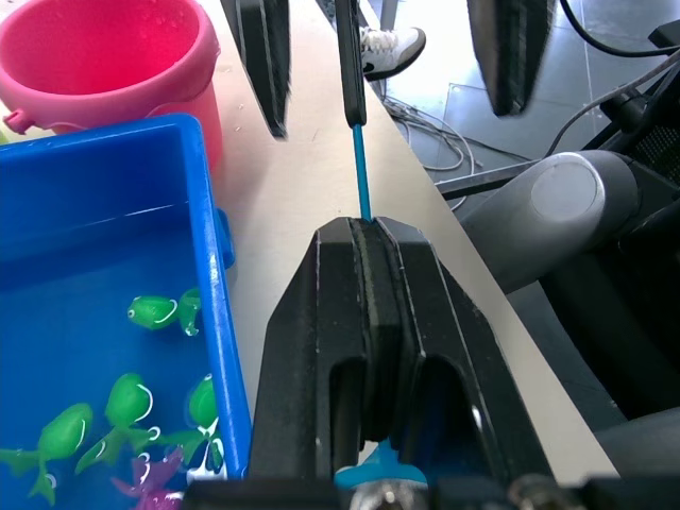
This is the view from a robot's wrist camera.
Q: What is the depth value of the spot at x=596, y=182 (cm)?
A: Roughly 36.7 cm.
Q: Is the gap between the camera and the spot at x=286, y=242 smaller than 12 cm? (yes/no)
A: no
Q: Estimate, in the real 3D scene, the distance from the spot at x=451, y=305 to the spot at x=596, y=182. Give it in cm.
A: I'd say 37.7 cm.
